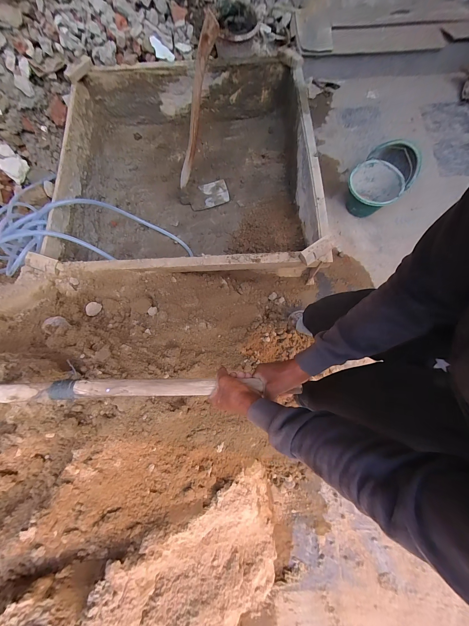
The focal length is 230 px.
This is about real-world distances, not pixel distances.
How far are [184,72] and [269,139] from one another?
1.873 feet

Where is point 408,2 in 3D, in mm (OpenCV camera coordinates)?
(1059, -1887, 1405)

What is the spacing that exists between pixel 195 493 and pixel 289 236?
105.4cm

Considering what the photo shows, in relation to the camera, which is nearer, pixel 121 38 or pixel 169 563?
pixel 169 563

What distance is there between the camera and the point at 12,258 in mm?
1086

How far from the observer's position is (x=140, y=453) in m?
0.613

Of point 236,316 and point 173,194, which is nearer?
point 236,316

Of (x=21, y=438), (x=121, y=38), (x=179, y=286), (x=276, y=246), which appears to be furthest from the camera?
(x=121, y=38)

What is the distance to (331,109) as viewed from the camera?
4.866 feet

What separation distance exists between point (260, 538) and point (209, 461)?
34.4 centimetres

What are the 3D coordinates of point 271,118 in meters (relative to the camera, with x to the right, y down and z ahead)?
(0.223, -1.177, 1.396)

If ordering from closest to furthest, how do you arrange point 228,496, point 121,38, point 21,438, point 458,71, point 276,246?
point 21,438 < point 228,496 < point 276,246 < point 121,38 < point 458,71

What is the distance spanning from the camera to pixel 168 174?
1388 mm

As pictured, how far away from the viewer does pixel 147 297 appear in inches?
33.16

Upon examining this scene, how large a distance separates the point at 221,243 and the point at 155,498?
1.107 meters

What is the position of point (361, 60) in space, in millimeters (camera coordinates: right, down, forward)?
(805, -1599, 1466)

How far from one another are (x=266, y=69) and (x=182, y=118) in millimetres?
537

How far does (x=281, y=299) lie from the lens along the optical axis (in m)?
1.181

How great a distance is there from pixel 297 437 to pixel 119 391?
360 mm

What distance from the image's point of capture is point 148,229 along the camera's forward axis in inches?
51.18

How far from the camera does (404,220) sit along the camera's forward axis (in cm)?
126.6

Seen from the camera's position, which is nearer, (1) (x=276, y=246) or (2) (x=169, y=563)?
(2) (x=169, y=563)

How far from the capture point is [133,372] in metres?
0.645
